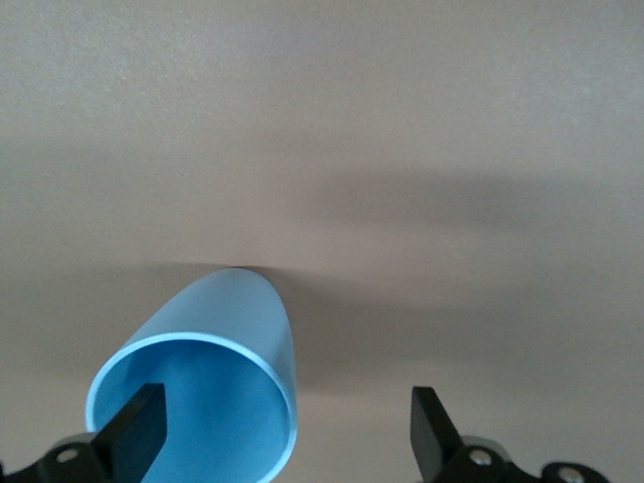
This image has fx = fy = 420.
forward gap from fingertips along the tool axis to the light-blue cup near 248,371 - 72 millimeters
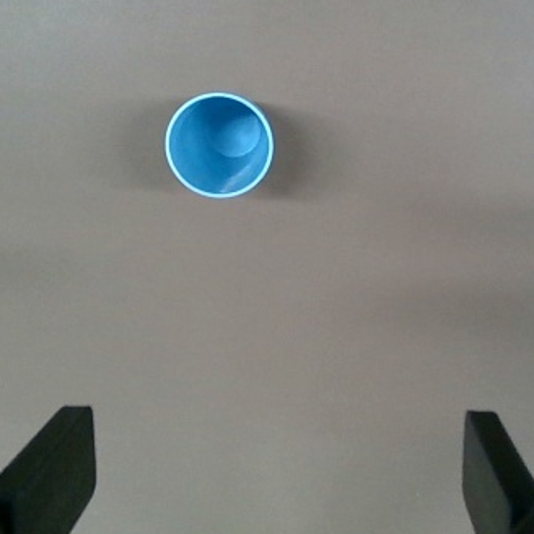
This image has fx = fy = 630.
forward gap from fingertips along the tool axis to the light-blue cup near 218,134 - 410 millimeters
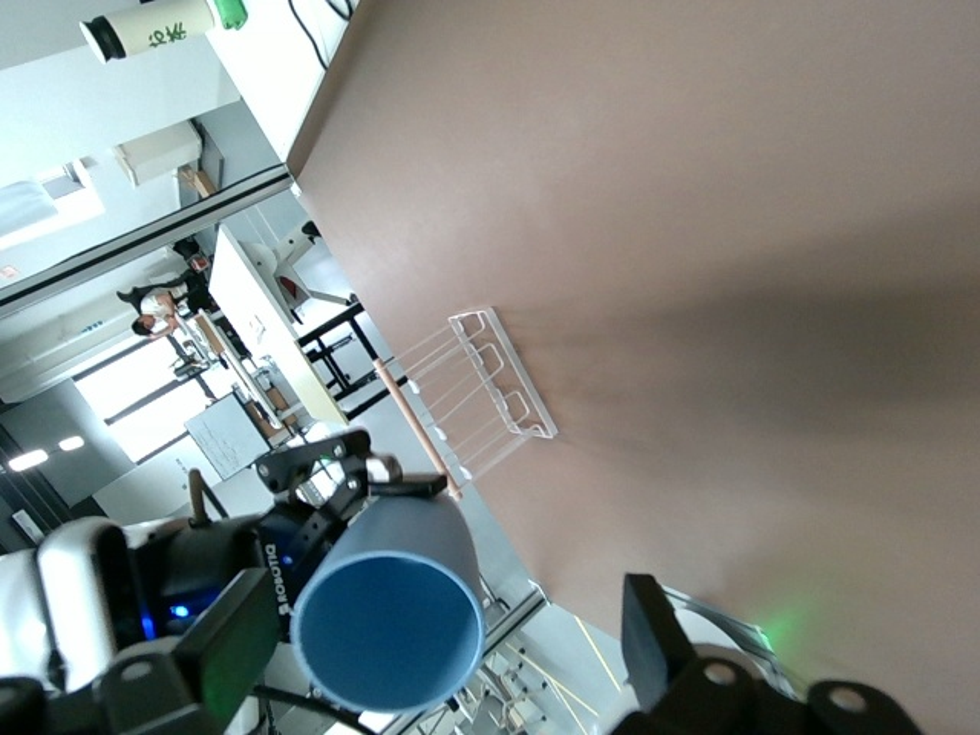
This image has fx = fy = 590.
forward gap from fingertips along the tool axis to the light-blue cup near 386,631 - 152 millimeters
